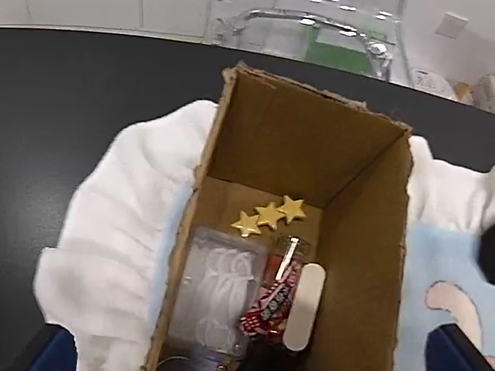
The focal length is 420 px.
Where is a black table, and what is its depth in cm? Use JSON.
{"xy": [18, 83], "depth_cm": 37.0}
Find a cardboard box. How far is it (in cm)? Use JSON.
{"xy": [366, 300], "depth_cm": 21.2}
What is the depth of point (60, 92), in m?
0.372
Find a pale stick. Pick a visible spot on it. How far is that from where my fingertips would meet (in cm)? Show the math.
Where the fingertips would meet: at (250, 314), depth ≈ 13.1 cm
Pale stick: at (302, 310), depth ≈ 26.8 cm
Ahead = object depth − fingertip depth = 26.8 − 13.1 = 13.7 cm
Right of the fingertips ≈ 3.4 cm
Down from the fingertips ≈ 3.5 cm
Distance = √(ahead² + right² + down²) = √(13.7² + 3.4² + 3.5²) = 14.5 cm
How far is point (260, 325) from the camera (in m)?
0.261
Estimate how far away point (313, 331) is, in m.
0.270
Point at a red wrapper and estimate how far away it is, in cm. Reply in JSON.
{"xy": [268, 304], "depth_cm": 26.6}
